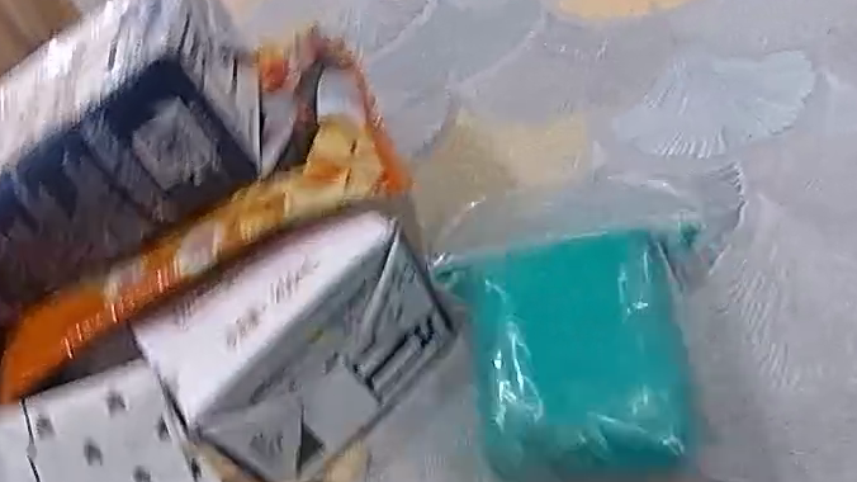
Operator: For a grab at the centre of this view, which way would the grab be too far relative to the teal wrapped packet at 585,365, right or left?
A: left B: right
Robot: A
Operator: Dragging the teal wrapped packet at 585,365 to the right in the image: toward the centre or away from the centre?
A: toward the centre B: away from the centre
Robot: B
